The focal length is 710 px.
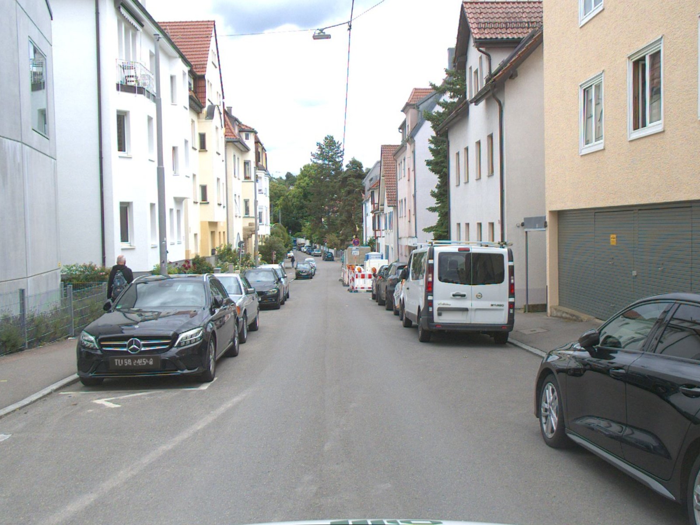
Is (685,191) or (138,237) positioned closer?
(685,191)

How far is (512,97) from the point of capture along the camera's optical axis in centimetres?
2223

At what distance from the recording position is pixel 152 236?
89.3ft

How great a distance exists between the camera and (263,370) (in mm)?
10960

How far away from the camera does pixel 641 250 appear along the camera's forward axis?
13.8m

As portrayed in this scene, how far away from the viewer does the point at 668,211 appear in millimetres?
12602

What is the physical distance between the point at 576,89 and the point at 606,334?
12.3m

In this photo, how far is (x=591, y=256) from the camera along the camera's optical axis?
16455 mm

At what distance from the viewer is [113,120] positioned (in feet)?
80.9

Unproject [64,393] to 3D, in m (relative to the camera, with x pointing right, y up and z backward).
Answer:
(-3.77, -1.66, -9.36)

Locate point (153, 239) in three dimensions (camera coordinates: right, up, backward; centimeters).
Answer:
(-766, 84, -2750)

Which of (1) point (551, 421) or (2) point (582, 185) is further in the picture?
(2) point (582, 185)

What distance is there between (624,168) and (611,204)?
145 centimetres

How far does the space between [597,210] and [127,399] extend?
37.6 ft

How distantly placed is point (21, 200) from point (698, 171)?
1371cm

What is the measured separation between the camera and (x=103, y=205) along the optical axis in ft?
80.8

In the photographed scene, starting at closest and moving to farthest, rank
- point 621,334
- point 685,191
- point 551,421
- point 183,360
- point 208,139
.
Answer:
point 621,334
point 551,421
point 183,360
point 685,191
point 208,139

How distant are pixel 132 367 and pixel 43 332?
5788 mm

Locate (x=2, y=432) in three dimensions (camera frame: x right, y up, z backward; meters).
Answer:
(-3.54, -1.65, -7.22)

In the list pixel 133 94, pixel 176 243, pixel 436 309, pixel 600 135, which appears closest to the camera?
pixel 436 309

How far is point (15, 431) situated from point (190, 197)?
29189 millimetres

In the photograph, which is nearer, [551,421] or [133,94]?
[551,421]

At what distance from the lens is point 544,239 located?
22.4 m
